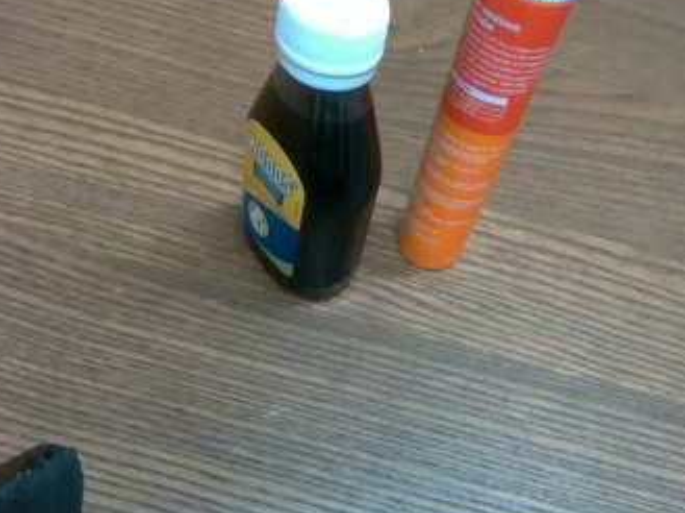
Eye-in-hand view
The dark bottle sideways from the fingers: how far?
1: 0.026 m left
2: 0.026 m right
Answer: 1
How far must I push the gripper forward so the fingertips line up with the dark bottle?
1: 0.555 m
2: 0.259 m
3: 0.121 m
Answer: 3
